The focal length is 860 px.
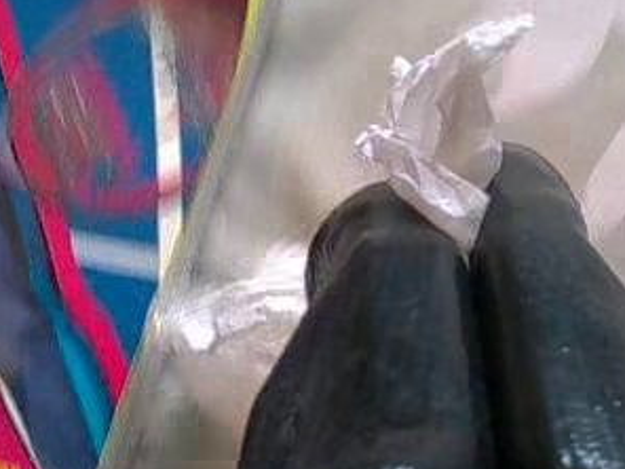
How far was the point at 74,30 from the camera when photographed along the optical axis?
0.169 m

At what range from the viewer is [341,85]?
0.169 m

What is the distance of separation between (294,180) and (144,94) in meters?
0.033

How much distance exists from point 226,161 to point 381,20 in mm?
44

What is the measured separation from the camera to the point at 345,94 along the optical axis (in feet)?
0.553

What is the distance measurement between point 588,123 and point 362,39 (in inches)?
1.92

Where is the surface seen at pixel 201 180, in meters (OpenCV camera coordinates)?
(-0.020, -0.010, 0.161)

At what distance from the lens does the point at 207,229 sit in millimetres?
159

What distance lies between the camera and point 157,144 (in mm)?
162

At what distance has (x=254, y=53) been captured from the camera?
0.170 meters

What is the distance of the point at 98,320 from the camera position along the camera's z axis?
0.498 feet

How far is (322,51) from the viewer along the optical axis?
171mm

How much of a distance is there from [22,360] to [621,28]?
0.132 m

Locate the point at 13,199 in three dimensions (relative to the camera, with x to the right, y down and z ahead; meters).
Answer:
(-0.053, -0.006, 0.160)

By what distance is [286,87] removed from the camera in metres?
0.169

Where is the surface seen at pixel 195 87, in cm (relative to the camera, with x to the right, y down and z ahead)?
(-2.2, -2.8, 16.6)

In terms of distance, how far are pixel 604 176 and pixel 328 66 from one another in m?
0.059
